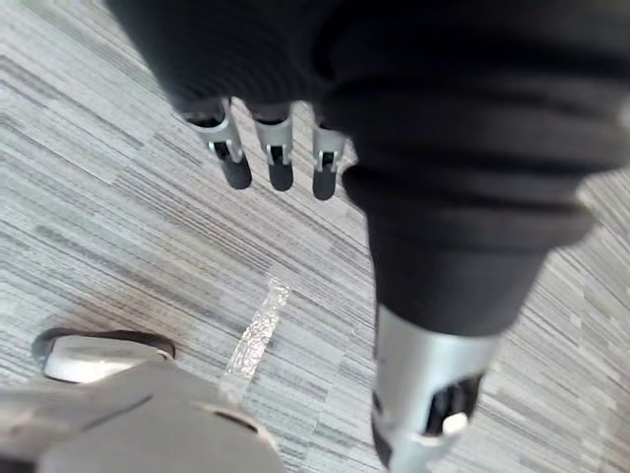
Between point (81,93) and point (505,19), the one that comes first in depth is point (505,19).
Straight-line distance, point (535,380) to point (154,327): 97 cm.
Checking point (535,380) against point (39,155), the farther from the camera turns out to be point (535,380).
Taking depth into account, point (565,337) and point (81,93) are 132 cm apart.
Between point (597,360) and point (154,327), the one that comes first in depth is point (154,327).
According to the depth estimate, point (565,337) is 90 cm from the camera.
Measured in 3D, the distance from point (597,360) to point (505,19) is 130 cm.
